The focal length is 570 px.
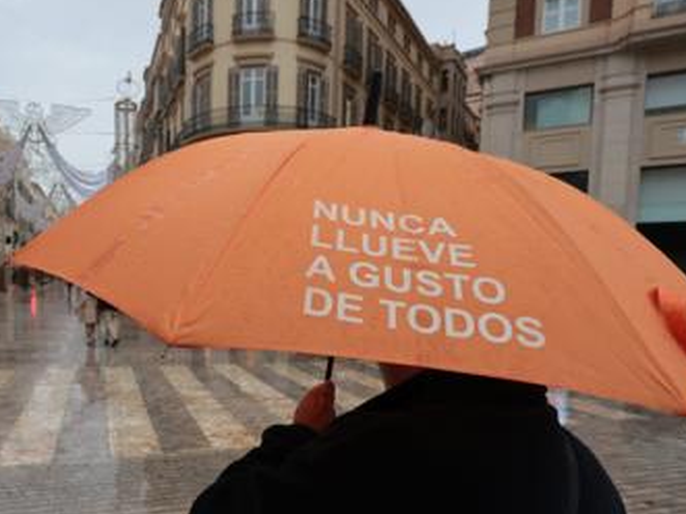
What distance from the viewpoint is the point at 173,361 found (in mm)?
9967

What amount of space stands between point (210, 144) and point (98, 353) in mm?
10141

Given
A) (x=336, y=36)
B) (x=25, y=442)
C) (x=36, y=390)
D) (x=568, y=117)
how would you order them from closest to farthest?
1. (x=25, y=442)
2. (x=36, y=390)
3. (x=568, y=117)
4. (x=336, y=36)

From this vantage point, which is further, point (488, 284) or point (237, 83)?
point (237, 83)

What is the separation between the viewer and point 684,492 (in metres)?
5.25

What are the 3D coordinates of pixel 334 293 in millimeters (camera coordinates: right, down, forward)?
(-26, 75, 1162)

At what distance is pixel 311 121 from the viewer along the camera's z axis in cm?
2595

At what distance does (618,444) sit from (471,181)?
19.7 feet

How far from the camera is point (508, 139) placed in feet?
72.5

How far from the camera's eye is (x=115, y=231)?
1.47m

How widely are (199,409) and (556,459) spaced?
6.36 meters

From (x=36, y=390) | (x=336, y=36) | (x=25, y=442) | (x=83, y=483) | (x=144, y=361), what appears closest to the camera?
(x=83, y=483)

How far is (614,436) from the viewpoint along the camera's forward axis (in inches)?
270

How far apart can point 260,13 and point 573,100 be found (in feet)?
42.6

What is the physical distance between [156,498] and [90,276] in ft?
11.2

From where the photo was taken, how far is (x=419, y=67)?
140 ft

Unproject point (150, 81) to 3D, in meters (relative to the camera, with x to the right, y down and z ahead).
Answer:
(-17.72, -15.94, 49.95)

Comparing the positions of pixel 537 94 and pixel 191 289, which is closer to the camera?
pixel 191 289

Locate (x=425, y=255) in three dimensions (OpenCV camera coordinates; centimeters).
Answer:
(16, 0, 126)

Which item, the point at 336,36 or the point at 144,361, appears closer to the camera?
the point at 144,361

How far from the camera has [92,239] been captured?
4.95ft

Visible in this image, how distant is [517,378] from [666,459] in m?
6.10

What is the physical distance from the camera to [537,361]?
3.64ft
